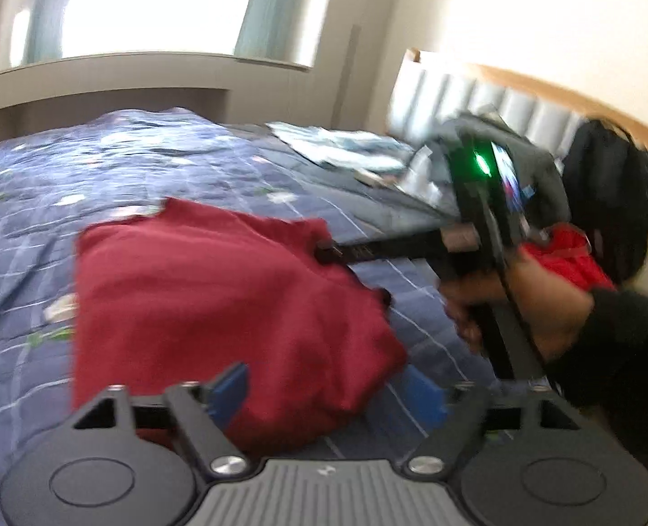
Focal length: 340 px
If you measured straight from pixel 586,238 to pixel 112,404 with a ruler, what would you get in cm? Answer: about 93.7cm
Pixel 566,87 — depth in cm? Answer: about 103.3cm
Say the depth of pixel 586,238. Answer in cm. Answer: about 66.2cm
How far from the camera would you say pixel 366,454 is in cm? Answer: about 18.1cm
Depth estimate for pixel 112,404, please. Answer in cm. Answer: about 7.9cm
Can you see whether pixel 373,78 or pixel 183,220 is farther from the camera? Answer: pixel 373,78
